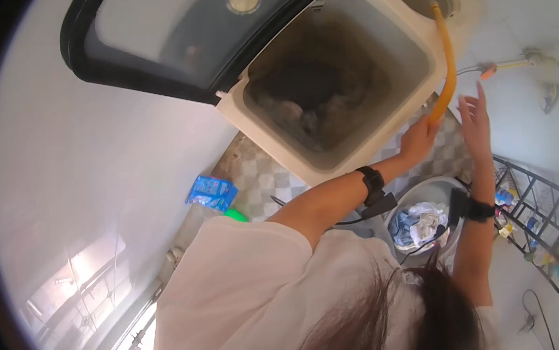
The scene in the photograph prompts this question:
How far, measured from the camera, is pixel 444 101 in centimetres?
30.4

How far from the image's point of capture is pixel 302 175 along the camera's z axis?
465mm

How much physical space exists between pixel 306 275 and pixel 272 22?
458 mm

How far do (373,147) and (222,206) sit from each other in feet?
4.190

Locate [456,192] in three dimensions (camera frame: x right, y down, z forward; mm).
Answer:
(320, 35, 283)

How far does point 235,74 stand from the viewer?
412 mm

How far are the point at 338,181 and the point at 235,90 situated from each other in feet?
0.975

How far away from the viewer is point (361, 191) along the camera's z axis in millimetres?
337

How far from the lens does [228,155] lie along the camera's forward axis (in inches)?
55.09

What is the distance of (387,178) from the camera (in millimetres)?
345

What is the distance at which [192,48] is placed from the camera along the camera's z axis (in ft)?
1.134

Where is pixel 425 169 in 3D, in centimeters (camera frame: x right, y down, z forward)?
(99.8, -3.2, 119.8)

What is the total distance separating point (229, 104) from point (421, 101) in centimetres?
44.6

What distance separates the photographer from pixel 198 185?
1279 millimetres

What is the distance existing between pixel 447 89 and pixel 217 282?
483 mm

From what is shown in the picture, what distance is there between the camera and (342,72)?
76.3cm

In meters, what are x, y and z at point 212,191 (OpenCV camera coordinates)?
(-0.450, 0.111, 1.356)
